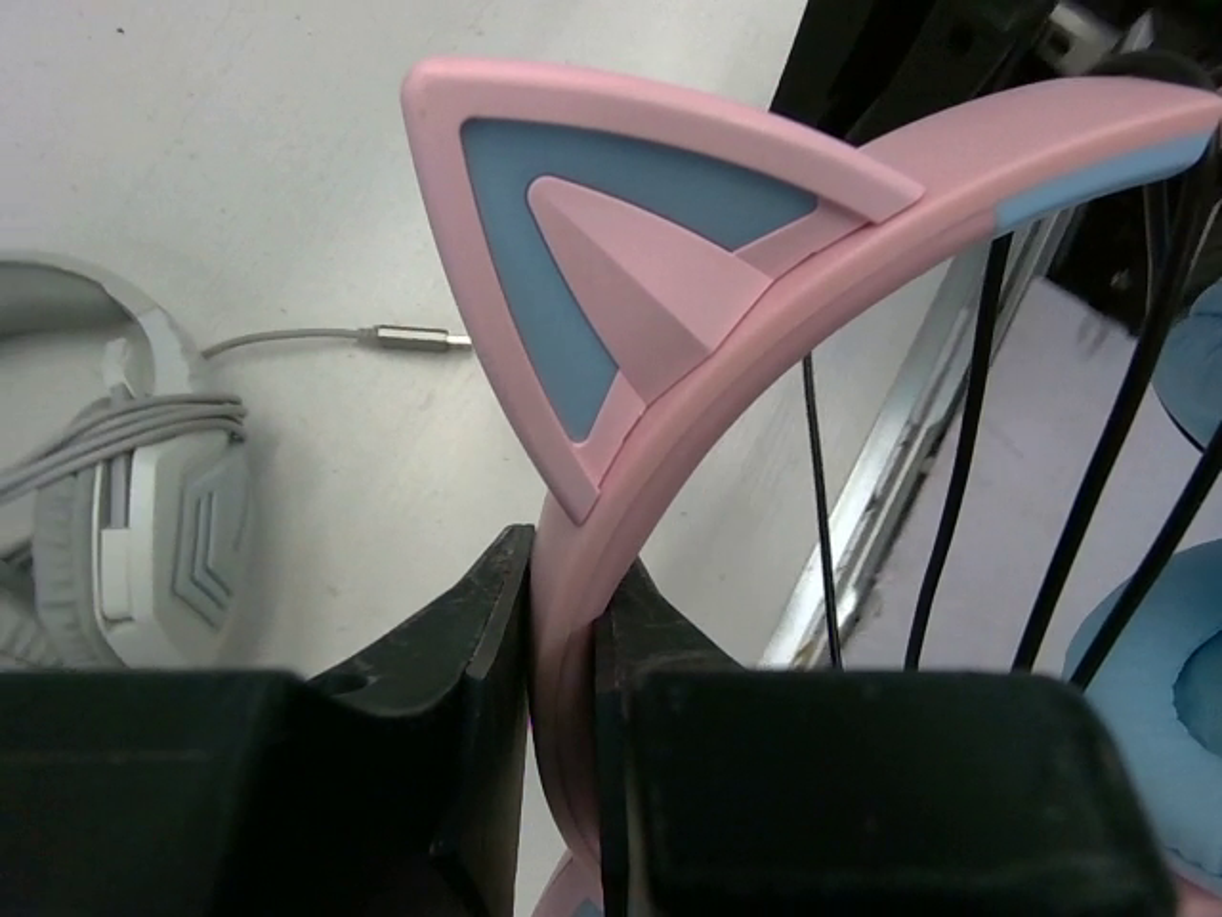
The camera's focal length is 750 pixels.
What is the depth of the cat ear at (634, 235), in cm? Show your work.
Actual span ≈ 3.9 cm
Opposite edges: (466, 60), (726, 331)
Apparent span = sqrt((726 - 466)^2 + (331 - 60)^2) = 376 px
Depth = focal length * actual span / apparent span = 750 * 3.9 / 376 = 7.8 cm
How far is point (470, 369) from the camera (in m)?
0.377
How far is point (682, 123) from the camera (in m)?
0.076
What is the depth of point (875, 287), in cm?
8.1
